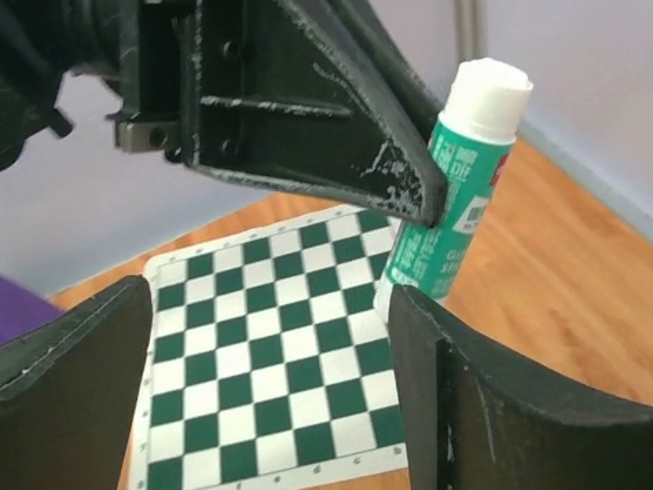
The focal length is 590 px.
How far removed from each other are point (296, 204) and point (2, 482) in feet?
2.326

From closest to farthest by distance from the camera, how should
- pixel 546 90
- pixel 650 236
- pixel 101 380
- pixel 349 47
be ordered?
pixel 101 380, pixel 349 47, pixel 650 236, pixel 546 90

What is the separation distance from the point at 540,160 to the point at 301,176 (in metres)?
0.628

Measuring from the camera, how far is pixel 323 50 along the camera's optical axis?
0.502ft

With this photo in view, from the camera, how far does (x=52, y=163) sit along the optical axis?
2.303 feet

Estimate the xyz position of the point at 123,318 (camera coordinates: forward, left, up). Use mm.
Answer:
(125, 44, -16)

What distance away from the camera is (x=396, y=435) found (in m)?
0.548

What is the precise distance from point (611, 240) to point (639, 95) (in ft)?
0.491

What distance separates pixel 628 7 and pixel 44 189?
67.5cm

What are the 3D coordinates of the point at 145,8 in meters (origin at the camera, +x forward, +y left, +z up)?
(0.170, 0.054, 0.070)

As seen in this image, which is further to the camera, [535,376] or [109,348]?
[109,348]

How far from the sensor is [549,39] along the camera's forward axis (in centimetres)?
67.9

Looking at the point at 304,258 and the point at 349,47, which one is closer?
the point at 349,47

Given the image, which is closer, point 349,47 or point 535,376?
point 535,376

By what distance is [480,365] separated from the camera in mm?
90

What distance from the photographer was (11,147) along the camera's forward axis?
0.249 meters

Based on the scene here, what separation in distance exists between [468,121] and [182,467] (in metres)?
0.523

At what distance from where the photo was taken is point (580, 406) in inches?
2.71

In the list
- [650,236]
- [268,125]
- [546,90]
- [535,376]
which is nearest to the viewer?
[535,376]

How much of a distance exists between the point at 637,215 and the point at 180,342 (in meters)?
0.524

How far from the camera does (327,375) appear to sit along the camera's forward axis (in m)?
0.603

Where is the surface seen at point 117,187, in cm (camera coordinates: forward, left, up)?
(76.2, 27.7, 7.6)

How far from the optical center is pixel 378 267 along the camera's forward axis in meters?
0.680
